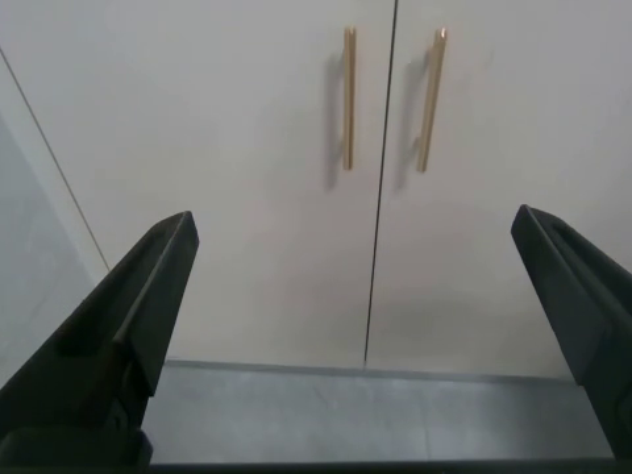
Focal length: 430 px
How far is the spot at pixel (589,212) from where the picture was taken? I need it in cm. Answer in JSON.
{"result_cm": 54.0}

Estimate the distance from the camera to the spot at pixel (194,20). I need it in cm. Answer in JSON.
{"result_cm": 40.3}

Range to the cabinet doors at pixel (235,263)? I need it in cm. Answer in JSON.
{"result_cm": 64.0}

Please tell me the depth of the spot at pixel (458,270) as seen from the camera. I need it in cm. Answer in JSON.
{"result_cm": 62.7}

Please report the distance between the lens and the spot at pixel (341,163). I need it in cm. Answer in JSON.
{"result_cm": 50.8}

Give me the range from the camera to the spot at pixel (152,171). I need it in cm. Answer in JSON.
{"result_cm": 52.9}

